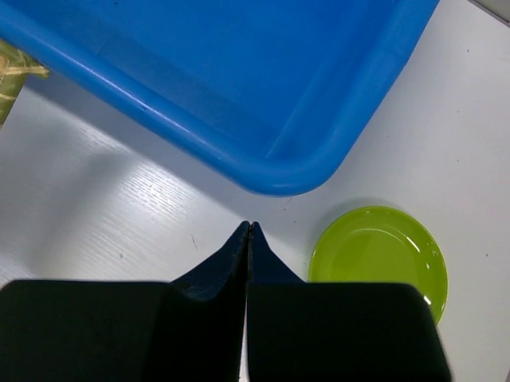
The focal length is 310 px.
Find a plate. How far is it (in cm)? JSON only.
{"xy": [378, 259], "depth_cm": 33.7}
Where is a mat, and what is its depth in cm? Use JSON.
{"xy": [12, 76], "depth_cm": 19.6}
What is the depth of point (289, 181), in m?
0.20
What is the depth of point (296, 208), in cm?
33.9
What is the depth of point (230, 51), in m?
0.35
